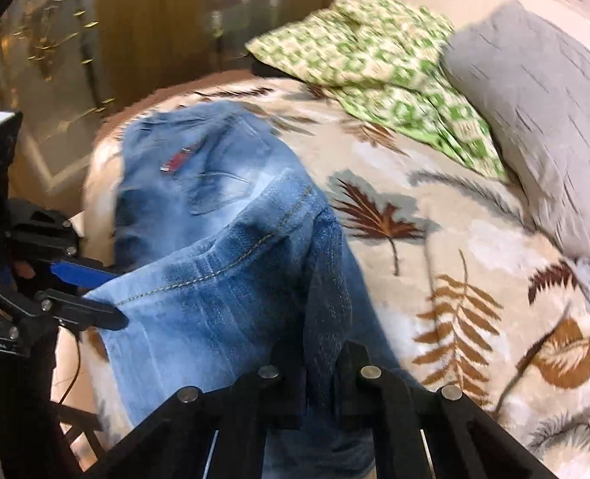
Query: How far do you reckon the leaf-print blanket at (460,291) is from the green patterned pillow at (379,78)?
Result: Approximately 40.2 cm.
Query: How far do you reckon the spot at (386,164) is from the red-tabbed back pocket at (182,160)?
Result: Approximately 26.8 cm.
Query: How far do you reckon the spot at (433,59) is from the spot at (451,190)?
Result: Approximately 30.8 cm.
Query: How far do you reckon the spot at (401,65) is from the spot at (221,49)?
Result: Approximately 82.0 cm.
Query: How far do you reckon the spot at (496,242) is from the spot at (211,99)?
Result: Approximately 58.6 cm.
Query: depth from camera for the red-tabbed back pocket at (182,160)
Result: Roughly 25.9 cm.
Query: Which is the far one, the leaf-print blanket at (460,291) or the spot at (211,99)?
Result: The spot at (211,99) is the more distant one.
